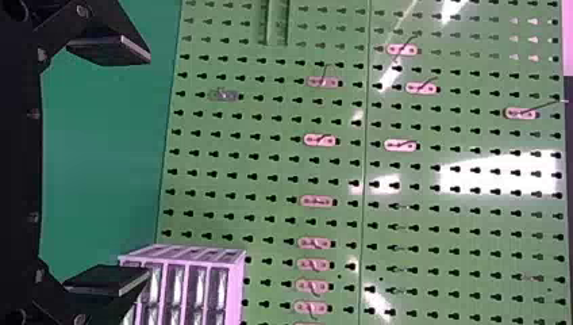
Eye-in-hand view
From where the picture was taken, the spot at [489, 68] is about 0.733 m away.
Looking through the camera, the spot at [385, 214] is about 0.700 m away.
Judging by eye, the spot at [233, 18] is 0.750 m from the camera.
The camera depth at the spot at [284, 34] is 0.747 m.
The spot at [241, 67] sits 0.737 m from the camera.
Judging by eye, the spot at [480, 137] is 0.715 m from the camera.
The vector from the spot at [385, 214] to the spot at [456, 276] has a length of 0.217 m.
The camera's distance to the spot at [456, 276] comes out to 0.681 m.
